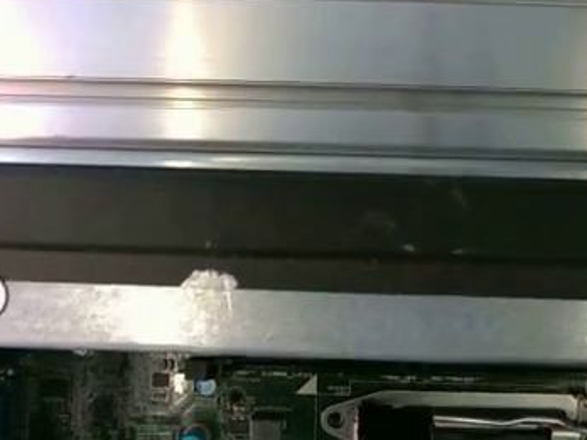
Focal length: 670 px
Q: Estimate the true distance between the spot at pixel <282, 86> and the spot at pixel <483, 435>.
A) 136 mm
B) 192 mm
A: A
Q: Judging from the image, how far is the spot at pixel <161, 381> from the spot at pixel <93, 420>?
A) 25 mm
B) 6 mm
C) 12 mm
A: A
Q: The spot at pixel <414, 7> from the spot at pixel <166, 149>, distance?
A) 104 mm
B) 48 mm
C) 22 mm
A: A
Q: Quick one: depth of the spot at pixel <166, 149>?
A) 245 mm
B) 466 mm
C) 886 mm
A: A
Q: Is the spot at pixel <483, 435> out past 100 mm from the camera?
A) No
B) Yes
A: B
Q: If I'm looking through this camera, how far away is the spot at pixel <348, 29>?
A) 110 mm
B) 241 mm
A: B
Q: Estimate depth: the spot at pixel <93, 420>.
A) 224 mm
B) 145 mm
C) 347 mm
A: A
